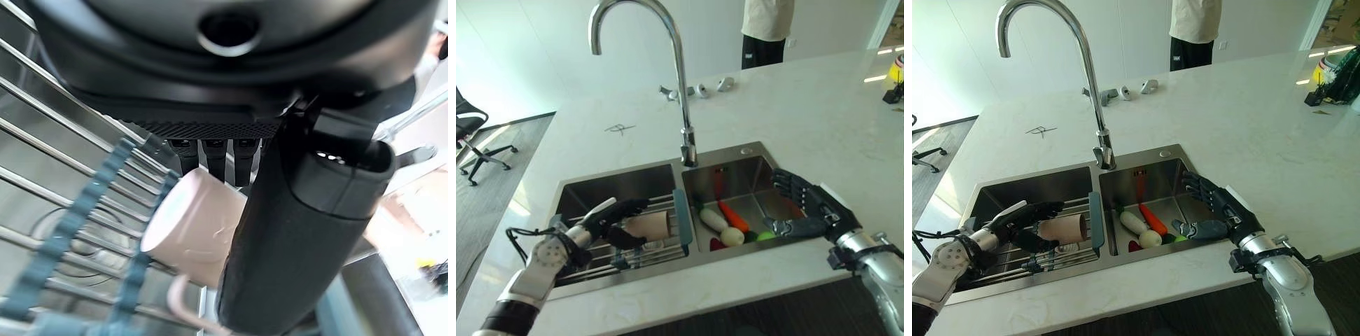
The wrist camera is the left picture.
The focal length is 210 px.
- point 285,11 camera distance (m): 0.040
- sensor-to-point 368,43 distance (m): 0.044
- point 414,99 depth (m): 0.062
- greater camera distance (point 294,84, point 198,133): point 198,133
